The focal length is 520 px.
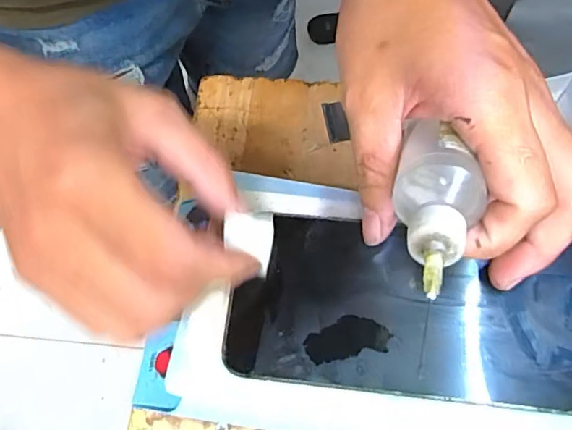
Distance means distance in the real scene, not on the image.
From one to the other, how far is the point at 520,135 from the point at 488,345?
91 mm

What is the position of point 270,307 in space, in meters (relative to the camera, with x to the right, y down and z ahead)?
(-0.007, 0.040, 0.229)

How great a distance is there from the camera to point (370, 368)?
8.56 inches

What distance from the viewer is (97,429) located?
0.975 meters

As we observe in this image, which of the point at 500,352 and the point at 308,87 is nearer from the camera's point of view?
the point at 500,352

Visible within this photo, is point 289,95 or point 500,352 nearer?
point 500,352

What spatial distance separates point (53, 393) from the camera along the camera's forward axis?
102.9 cm

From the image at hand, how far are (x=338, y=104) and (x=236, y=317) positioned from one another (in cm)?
24.6

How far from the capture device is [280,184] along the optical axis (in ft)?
0.839

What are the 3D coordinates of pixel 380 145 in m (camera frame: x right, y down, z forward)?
(0.040, -0.030, 0.219)

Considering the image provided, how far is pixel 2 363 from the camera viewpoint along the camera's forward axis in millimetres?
1074

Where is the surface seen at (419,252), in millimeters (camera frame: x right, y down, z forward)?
(47, 13, 180)

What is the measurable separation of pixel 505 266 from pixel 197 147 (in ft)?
0.458

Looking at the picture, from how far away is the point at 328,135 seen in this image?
418 millimetres

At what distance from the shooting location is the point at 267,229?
0.231 metres

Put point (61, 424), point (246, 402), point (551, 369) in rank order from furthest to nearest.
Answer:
1. point (61, 424)
2. point (246, 402)
3. point (551, 369)

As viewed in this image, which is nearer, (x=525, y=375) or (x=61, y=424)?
(x=525, y=375)

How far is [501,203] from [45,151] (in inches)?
6.58

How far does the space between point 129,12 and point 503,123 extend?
40.3 cm

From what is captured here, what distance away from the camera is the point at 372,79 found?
0.212m

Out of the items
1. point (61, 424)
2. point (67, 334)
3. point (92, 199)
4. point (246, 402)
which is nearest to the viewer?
point (92, 199)

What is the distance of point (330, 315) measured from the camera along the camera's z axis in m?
0.227

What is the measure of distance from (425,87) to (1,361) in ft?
3.720
